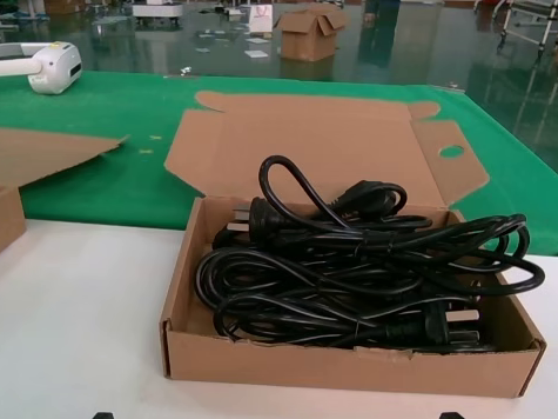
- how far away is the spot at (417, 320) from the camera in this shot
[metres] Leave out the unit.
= 0.31
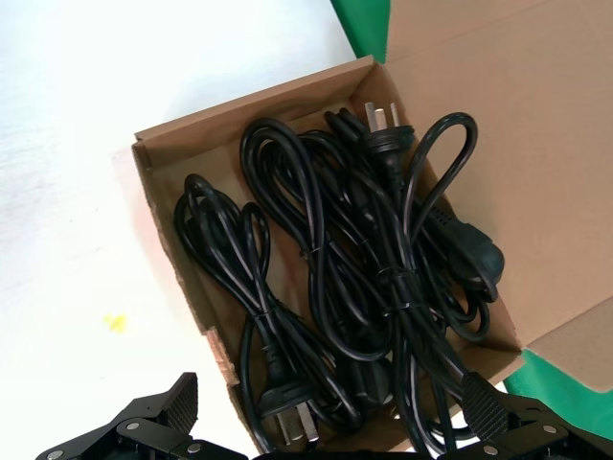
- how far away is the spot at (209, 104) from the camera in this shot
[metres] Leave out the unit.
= 0.29
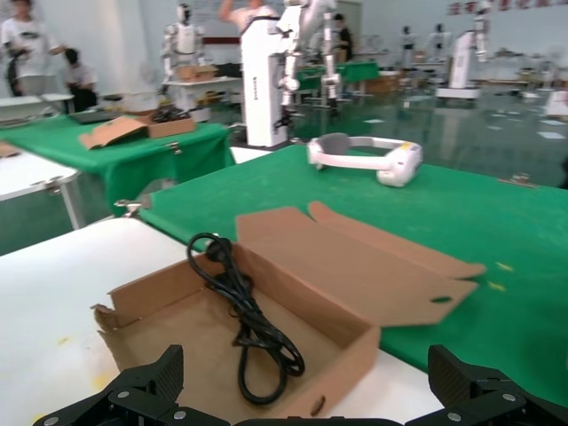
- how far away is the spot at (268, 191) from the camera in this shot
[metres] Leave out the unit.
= 0.75
